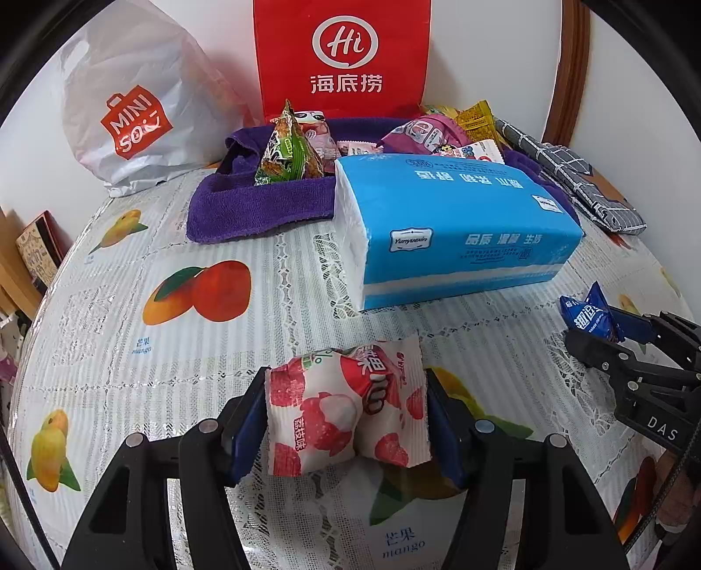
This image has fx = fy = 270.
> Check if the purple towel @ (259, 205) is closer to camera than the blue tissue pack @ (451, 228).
No.
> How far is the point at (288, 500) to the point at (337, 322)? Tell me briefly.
distance from the point at (288, 500) to the point at (337, 322) is roughly 9.2 cm
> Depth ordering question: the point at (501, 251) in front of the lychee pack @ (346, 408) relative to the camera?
No.
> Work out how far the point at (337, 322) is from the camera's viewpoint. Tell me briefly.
The depth of the point at (337, 322) is 14.3 cm.
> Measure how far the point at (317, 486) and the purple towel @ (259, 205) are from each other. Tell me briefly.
Measured in 3D, the distance from the point at (317, 486) to the purple towel @ (259, 205) is 16.8 cm.
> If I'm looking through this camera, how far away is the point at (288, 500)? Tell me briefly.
Relative to the camera, the point at (288, 500) sits at a depth of 8.5 cm.
